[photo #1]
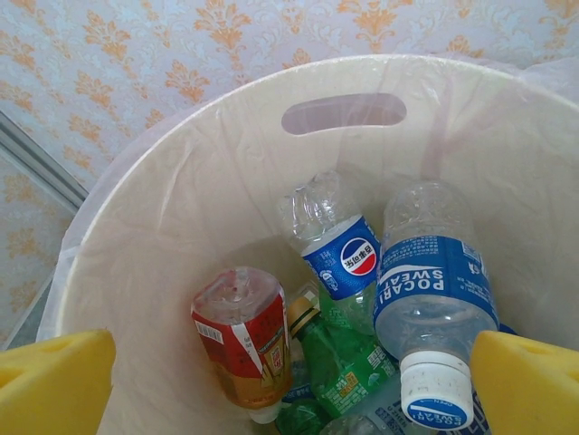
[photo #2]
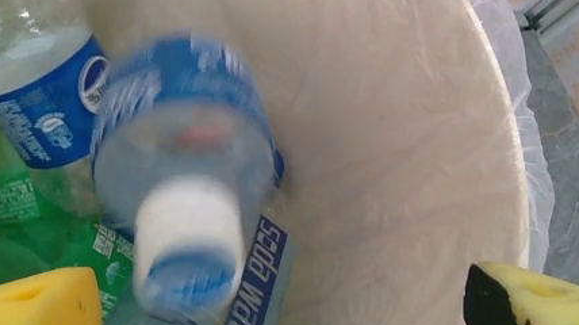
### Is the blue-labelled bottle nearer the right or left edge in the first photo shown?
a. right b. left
a. right

